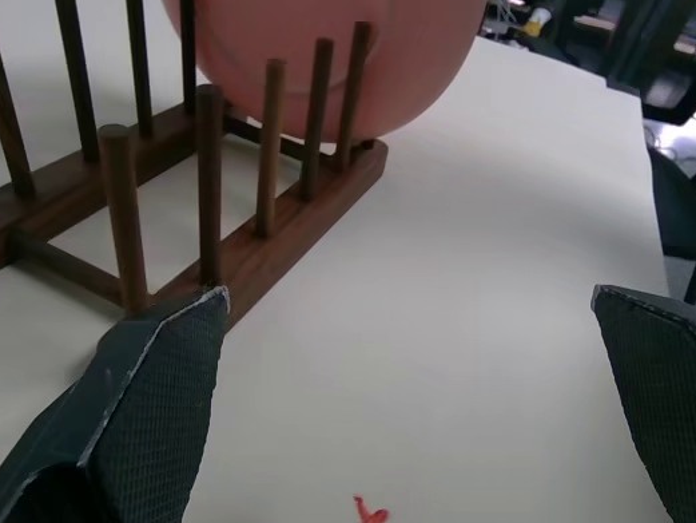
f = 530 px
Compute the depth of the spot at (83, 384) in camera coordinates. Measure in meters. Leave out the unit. 0.067
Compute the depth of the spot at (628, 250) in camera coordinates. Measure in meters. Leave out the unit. 0.308
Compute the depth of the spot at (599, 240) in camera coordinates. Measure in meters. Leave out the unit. 0.311
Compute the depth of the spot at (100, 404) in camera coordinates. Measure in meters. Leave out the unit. 0.063
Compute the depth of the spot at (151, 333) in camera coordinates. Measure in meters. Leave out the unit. 0.075
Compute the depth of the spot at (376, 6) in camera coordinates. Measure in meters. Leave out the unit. 0.244
